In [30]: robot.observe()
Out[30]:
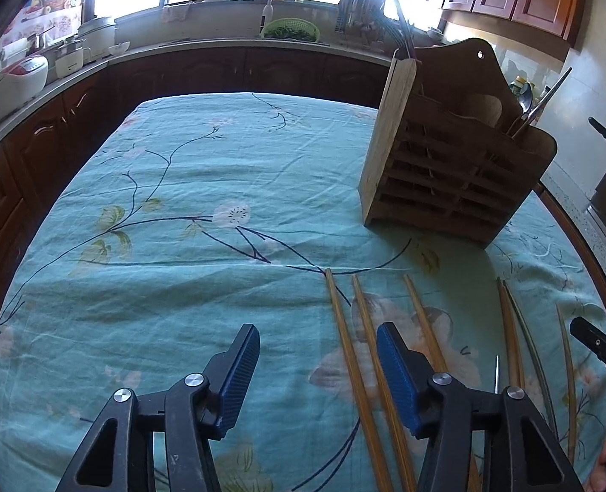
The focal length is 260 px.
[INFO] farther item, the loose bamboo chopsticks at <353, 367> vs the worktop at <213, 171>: The worktop.
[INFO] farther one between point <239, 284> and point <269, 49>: Point <269, 49>.
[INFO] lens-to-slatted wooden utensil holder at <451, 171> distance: 18.3 cm.
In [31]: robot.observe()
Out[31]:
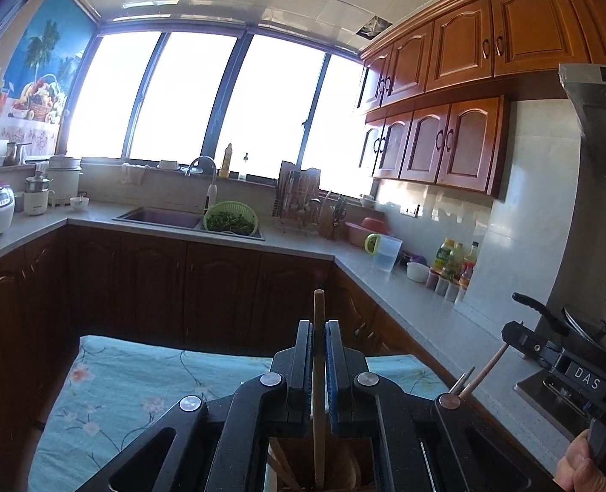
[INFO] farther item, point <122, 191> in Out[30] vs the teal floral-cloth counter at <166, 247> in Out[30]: Point <122, 191> in Out[30].
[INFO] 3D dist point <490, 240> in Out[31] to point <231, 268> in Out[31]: 116.9 cm.
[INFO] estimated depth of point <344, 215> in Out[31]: 191.7 cm.
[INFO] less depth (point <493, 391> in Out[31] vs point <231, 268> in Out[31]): Point <493, 391> in Out[31].
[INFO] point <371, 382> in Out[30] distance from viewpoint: 14.2 cm.
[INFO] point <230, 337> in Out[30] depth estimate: 14.9 cm.
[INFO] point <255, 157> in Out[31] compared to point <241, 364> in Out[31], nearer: Point <241, 364> in Out[31].
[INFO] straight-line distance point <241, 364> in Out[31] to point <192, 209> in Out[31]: 148.9 cm.
